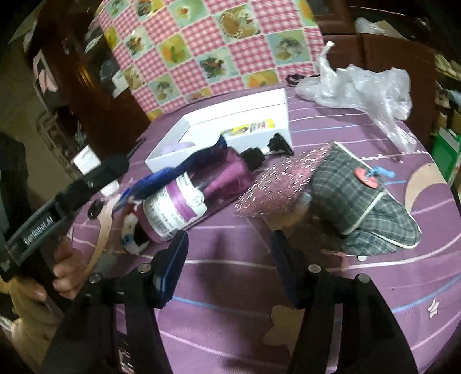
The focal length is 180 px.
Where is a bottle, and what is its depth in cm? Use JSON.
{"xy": [196, 194], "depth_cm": 17.2}
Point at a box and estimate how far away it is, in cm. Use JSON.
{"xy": [202, 126], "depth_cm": 42.1}
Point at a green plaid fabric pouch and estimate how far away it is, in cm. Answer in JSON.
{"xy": [373, 223], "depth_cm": 9.2}
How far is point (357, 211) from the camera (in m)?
0.097
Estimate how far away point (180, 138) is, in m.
0.418
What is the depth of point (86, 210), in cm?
41.5
